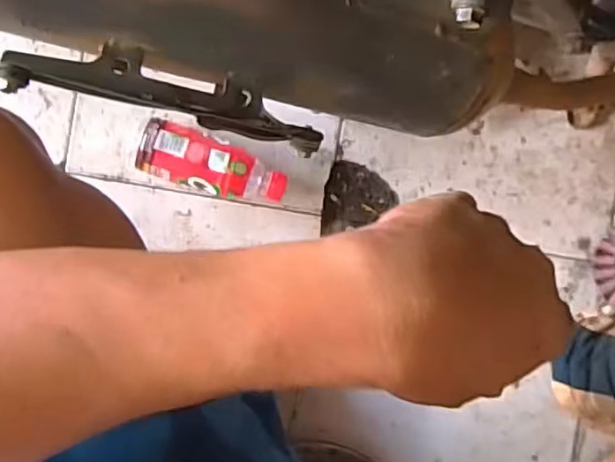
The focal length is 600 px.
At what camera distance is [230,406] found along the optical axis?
0.358 metres

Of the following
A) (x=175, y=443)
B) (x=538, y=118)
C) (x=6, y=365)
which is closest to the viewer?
(x=6, y=365)

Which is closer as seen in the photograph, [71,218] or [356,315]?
[356,315]

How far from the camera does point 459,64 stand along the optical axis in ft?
1.229

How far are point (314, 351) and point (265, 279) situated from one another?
2.8 centimetres

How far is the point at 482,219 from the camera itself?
0.901ft

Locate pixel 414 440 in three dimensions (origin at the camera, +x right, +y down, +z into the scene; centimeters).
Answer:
(11.0, 22.6, 71.7)

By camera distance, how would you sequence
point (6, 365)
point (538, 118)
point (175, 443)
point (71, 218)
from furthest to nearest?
point (538, 118), point (175, 443), point (71, 218), point (6, 365)

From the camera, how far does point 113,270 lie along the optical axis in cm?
20.7

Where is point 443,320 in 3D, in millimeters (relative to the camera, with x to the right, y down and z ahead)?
(44, 29, 216)

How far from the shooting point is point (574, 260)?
0.715 metres

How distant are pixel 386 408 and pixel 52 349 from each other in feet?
1.857

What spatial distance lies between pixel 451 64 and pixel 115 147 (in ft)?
1.338

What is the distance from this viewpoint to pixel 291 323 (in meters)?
0.208

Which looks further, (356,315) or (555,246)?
(555,246)

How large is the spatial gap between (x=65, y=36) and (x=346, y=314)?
0.227 metres

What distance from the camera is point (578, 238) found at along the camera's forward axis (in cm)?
71.0

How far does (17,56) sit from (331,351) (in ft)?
0.763

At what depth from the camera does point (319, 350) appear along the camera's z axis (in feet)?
0.687

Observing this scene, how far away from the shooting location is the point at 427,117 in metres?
0.398

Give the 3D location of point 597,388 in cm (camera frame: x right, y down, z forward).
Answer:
(28.9, 15.6, 69.6)

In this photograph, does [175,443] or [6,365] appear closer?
[6,365]

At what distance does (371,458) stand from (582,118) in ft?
1.426
